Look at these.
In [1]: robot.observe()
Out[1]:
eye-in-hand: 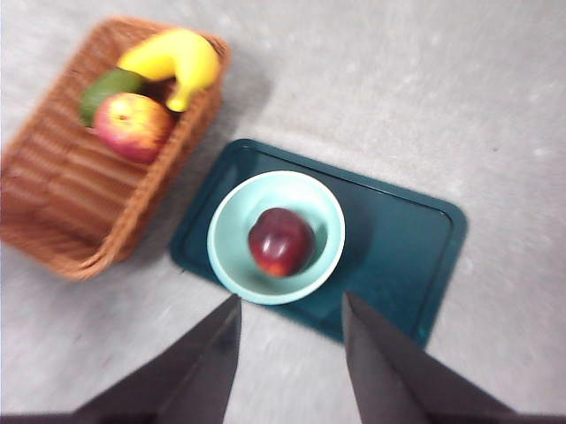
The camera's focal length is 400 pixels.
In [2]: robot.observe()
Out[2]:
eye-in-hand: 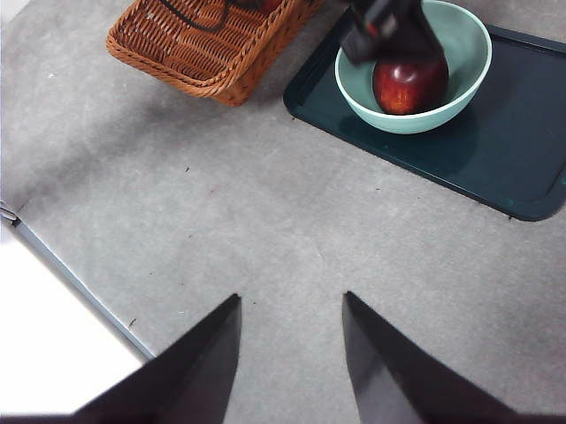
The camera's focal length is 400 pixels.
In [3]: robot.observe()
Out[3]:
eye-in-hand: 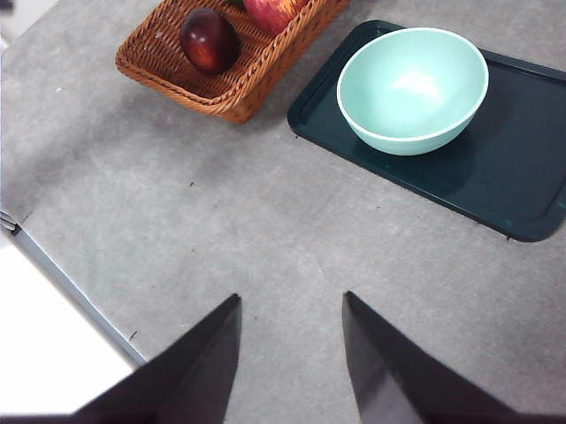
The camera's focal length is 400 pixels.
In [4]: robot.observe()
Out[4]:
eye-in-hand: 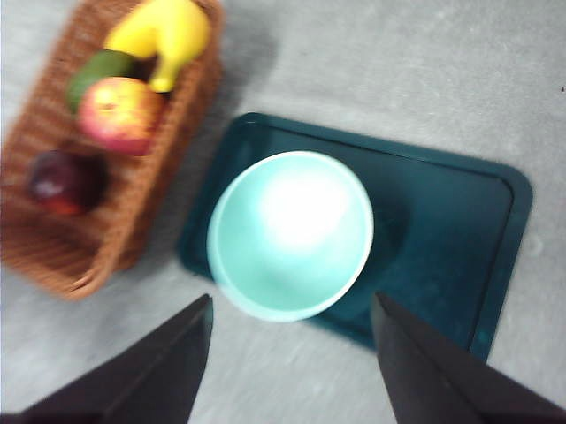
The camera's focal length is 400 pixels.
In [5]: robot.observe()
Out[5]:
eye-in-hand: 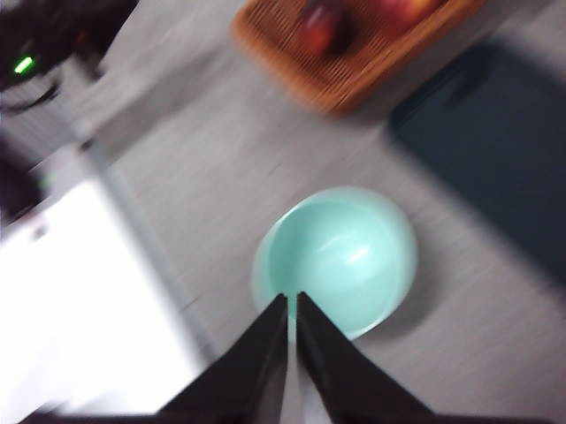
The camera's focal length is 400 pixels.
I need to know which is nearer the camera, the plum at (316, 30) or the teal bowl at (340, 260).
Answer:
The teal bowl
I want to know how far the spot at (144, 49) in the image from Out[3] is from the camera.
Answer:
476 mm
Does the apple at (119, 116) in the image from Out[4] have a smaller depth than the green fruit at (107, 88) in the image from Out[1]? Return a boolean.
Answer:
True
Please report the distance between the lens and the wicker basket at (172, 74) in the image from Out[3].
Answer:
497 mm
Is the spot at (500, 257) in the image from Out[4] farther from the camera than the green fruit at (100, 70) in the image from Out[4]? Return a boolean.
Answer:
False
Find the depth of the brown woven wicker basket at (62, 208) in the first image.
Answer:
459 mm
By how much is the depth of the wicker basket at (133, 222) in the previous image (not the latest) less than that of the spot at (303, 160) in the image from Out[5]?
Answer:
101 mm
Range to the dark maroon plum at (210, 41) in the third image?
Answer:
430 mm
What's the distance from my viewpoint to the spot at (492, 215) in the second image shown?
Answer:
310 mm
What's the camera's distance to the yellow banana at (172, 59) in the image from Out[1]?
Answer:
423 mm
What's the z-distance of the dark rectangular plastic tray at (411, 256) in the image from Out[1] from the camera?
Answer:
371 mm
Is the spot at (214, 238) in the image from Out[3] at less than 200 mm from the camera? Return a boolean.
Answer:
False
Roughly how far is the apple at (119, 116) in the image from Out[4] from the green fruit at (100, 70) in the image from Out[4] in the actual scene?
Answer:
67 mm
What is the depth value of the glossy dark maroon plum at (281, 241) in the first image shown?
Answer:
338 mm
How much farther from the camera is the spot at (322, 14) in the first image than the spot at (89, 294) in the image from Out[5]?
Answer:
90 mm
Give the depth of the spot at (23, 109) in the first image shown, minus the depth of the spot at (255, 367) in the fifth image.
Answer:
466 mm
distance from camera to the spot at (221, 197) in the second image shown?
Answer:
388 mm
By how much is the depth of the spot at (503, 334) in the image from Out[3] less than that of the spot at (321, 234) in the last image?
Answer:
83 mm
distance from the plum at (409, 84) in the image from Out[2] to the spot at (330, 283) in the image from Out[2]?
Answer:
170 mm
